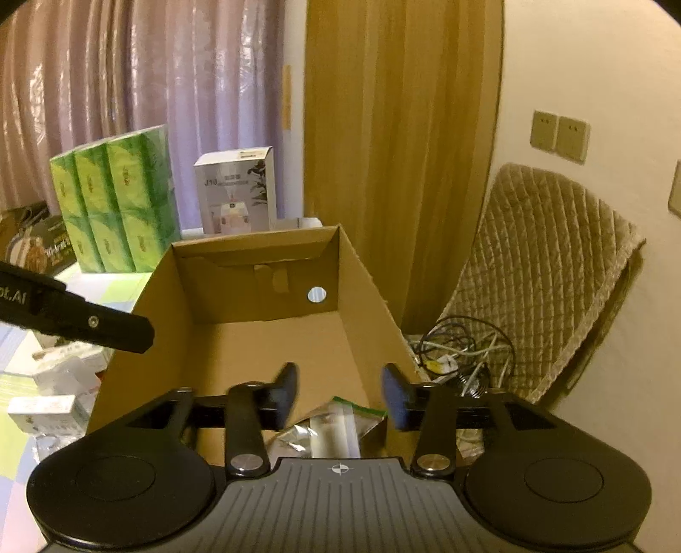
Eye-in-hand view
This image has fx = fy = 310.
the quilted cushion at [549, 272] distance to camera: 54 cm.
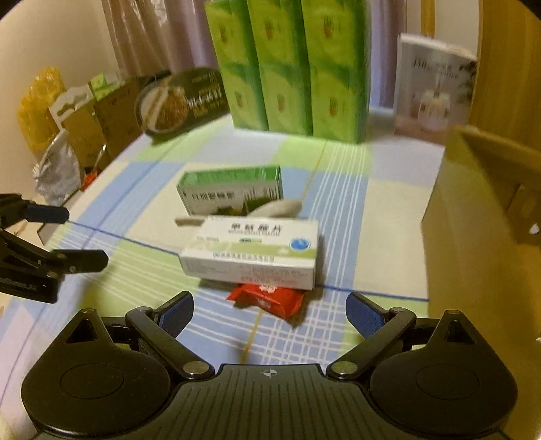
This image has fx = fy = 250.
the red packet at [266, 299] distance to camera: 20 cm.
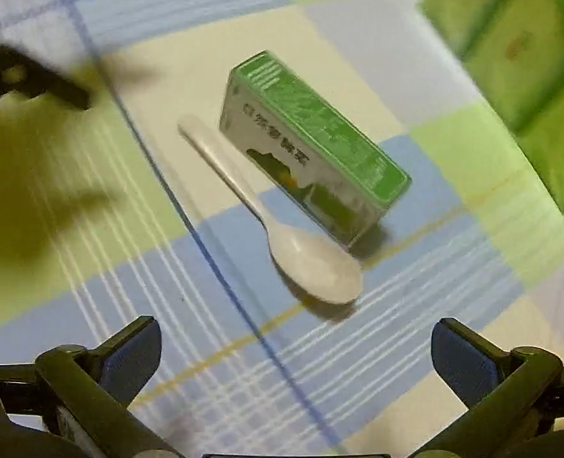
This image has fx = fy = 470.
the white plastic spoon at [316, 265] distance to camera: 25 cm.
